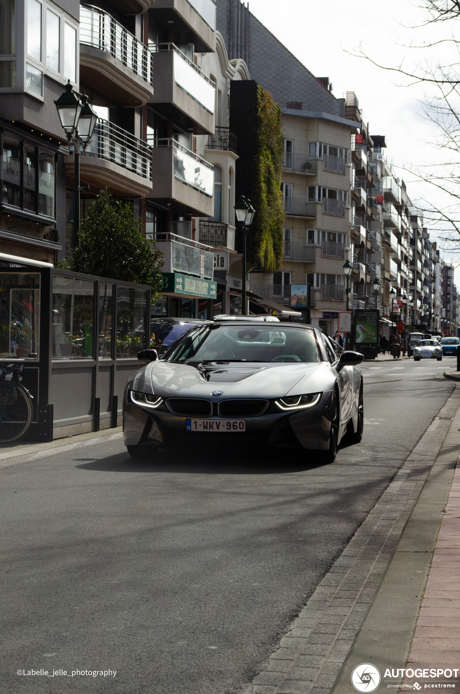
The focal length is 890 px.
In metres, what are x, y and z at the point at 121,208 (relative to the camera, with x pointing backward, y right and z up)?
(-19.75, -2.40, 3.07)

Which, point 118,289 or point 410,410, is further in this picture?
point 410,410

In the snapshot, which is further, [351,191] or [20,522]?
[351,191]

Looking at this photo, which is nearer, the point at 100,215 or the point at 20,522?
the point at 20,522

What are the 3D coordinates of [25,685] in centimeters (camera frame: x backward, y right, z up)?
(-306, -70, -117)

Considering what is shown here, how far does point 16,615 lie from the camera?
3818 millimetres

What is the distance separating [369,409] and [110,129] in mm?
15146

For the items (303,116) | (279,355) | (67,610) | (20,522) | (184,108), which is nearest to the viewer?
(67,610)

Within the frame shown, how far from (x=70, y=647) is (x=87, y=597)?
0.68 m

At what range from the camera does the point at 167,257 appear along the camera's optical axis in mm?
31500

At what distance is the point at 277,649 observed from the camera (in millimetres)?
3424

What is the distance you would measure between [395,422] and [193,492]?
704 cm

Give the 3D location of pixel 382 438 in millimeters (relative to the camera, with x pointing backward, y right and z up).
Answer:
(-11141, 1906, -1143)

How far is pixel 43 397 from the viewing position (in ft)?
32.9

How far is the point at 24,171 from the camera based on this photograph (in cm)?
2194

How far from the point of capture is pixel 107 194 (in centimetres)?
2095

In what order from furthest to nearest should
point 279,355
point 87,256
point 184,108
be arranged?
point 184,108, point 87,256, point 279,355

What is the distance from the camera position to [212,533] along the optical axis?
5.42 m

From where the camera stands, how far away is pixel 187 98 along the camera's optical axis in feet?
110

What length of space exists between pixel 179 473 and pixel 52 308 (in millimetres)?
3360

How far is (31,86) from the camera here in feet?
70.0

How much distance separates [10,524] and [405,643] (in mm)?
3167

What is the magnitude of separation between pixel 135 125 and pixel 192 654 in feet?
90.8
